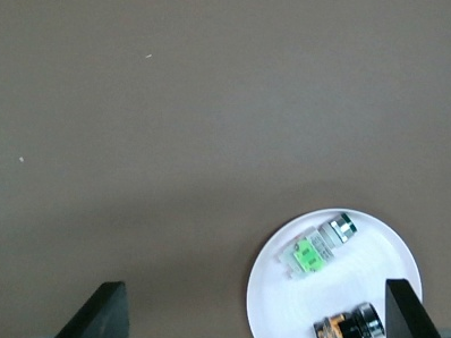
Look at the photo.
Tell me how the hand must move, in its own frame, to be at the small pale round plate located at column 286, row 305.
1.5 cm right; 16.2 cm down; 28.4 cm forward.
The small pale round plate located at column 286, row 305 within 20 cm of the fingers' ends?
No.
